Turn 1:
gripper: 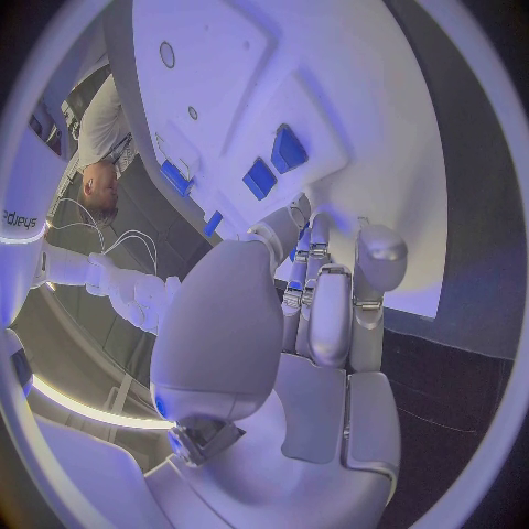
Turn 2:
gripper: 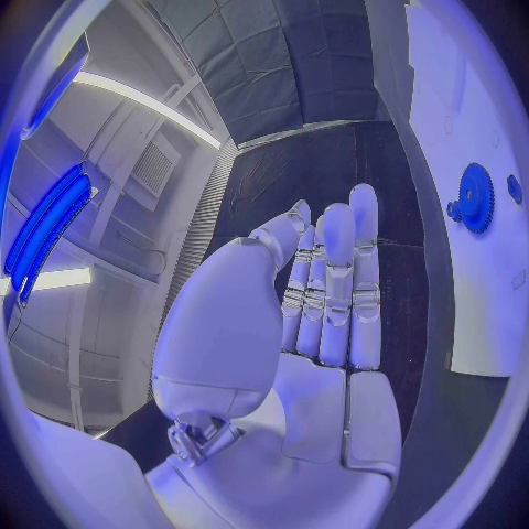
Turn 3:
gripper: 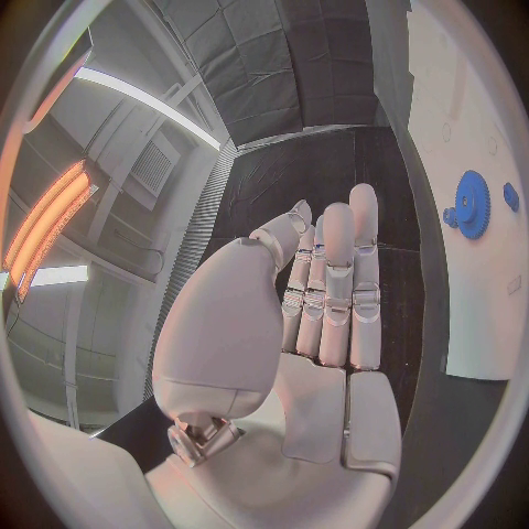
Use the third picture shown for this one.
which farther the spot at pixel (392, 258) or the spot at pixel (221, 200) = The spot at pixel (221, 200).
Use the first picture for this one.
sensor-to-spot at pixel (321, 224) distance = 11.9 cm.
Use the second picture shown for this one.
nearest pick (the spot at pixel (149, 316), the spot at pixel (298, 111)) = The spot at pixel (298, 111).
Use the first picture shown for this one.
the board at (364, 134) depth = 5.8 cm.
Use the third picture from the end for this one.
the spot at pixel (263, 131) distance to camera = 8.9 cm.
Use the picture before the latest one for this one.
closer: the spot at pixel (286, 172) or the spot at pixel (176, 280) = The spot at pixel (286, 172).
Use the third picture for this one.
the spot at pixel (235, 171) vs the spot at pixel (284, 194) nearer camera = The spot at pixel (284, 194).
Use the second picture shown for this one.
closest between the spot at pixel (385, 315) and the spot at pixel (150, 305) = The spot at pixel (385, 315).
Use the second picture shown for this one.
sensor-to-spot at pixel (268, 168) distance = 108.6 cm.
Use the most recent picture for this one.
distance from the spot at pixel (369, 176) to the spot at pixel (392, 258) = 42.9 cm.
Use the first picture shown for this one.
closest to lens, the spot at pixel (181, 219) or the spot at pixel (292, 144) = The spot at pixel (292, 144).
